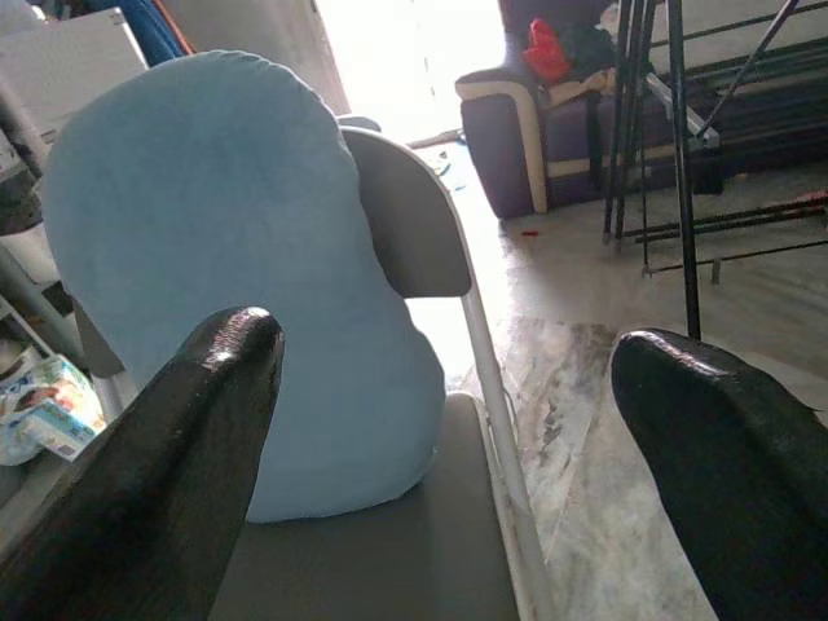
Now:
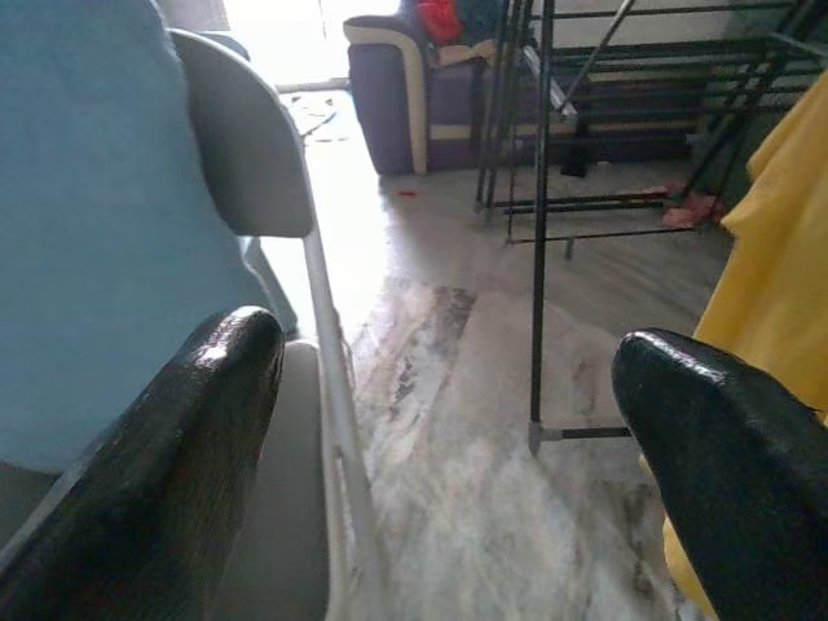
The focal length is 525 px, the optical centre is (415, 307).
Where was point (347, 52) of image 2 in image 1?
[460, 107]
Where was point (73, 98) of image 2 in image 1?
[270, 200]
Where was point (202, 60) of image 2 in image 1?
[364, 148]
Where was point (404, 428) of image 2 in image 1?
[556, 473]
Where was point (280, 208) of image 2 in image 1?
[443, 273]
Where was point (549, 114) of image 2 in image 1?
[686, 139]
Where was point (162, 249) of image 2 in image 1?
[345, 320]
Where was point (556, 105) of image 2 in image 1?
[695, 130]
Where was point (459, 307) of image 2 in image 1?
[600, 343]
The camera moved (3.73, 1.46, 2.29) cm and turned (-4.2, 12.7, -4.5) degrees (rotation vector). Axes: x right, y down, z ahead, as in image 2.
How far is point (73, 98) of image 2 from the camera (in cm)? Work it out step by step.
Same point in image 1: (270, 200)
Lens distortion: small
Without the rotation = (270, 200) rotated by (4.2, -12.7, 4.5) degrees = (142, 130)
Shift in x = 142 - 73 = 69 px
Pixels from centre = 142 - 415 = -273 px
Depth = (focal length * move right - pixels from centre * move ahead) / shift = (525 * 3.73 - (-273) * 2.29) / 69 = (1958.25 - (-625.17)) / 69 = 2583.42 / 69 = 37.4 cm
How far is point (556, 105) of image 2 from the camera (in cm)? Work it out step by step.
Same point in image 1: (695, 130)
Lens distortion: small
Without the rotation = (695, 130) rotated by (4.2, -12.7, 4.5) degrees = (577, 121)
Shift in x = 577 - 556 = 21 px
Pixels from centre = 577 - 415 = 162 px
Depth = (focal length * move right - pixels from centre * move ahead) / shift = (525 * 3.73 - 162 * 2.29) / 21 = (1958.25 - 370.98) / 21 = 1587.27 / 21 = 75.6 cm
